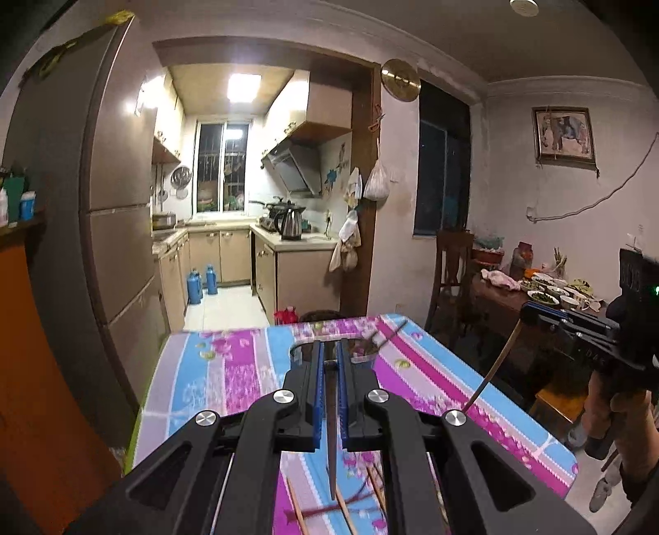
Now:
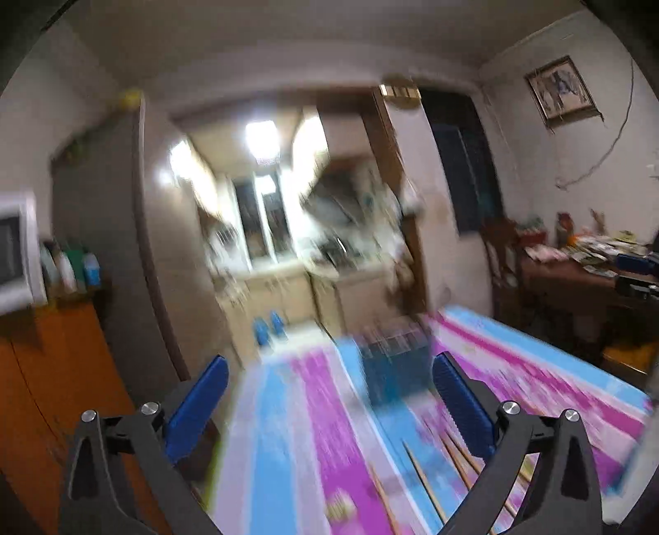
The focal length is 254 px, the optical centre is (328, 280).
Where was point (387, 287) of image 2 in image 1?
[327, 264]
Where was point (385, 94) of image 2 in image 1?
[385, 74]
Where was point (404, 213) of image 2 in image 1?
[364, 195]
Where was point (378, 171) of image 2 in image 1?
[351, 148]
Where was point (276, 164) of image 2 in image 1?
[250, 116]
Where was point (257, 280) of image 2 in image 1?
[199, 227]
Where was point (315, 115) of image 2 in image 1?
[305, 78]
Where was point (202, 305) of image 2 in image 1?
[135, 250]
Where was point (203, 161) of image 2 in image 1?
[176, 96]
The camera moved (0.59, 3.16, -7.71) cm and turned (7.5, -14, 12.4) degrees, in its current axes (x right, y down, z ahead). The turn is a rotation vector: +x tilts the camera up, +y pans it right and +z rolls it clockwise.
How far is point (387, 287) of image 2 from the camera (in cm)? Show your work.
Same point in image 1: (327, 264)
Lens distortion: small
Without the rotation = (327, 264) rotated by (-7.5, 14, -12.4) degrees = (390, 291)
Disparity in y = 291 - 287 = 4 px, too small to triangulate
Estimated depth ≈ 191.0 cm
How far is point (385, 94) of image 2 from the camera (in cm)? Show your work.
Same point in image 1: (385, 74)
Lens distortion: too large to triangulate
Estimated depth ≈ 145.2 cm
